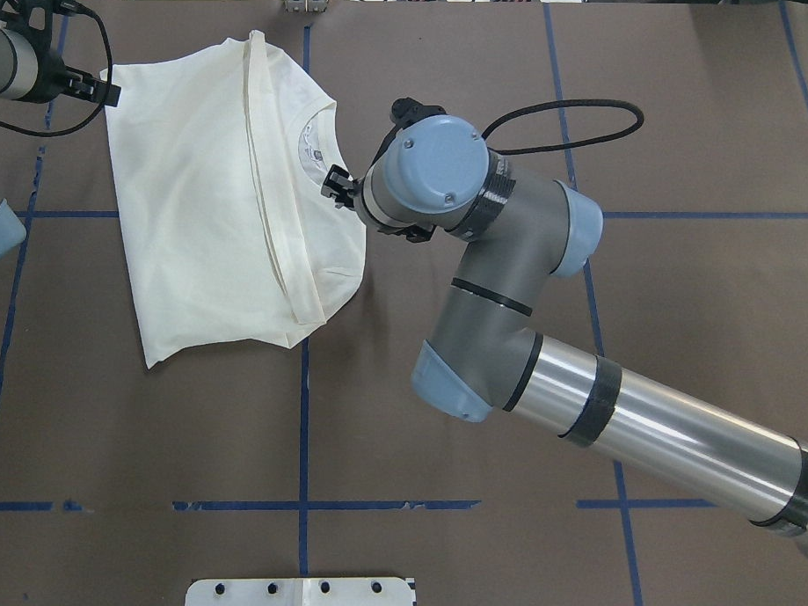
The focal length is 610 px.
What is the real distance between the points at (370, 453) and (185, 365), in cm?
26.9
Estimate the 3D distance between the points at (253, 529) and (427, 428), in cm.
25.0
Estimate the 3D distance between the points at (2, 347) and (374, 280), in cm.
51.1
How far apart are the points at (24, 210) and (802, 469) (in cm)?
94.1
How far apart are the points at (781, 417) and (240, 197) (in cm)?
78.3
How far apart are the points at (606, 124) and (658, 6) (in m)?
0.273
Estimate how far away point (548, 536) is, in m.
0.747
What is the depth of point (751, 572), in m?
0.735
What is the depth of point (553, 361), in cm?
51.4
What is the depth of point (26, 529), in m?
0.741
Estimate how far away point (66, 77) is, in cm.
74.0
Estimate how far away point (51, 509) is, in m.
0.754
